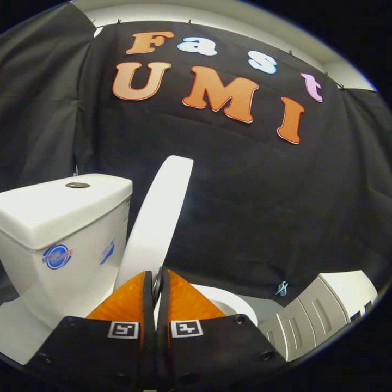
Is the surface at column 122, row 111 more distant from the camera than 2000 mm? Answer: No
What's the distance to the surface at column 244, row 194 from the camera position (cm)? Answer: I'd say 100.7 cm.
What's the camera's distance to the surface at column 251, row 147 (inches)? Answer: 37.4 in.
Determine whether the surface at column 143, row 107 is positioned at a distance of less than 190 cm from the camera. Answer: Yes
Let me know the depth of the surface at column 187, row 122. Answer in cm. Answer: The camera is 91.7 cm from the surface at column 187, row 122.
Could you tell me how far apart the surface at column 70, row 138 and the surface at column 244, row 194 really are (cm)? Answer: Straight line: 113.7 cm.
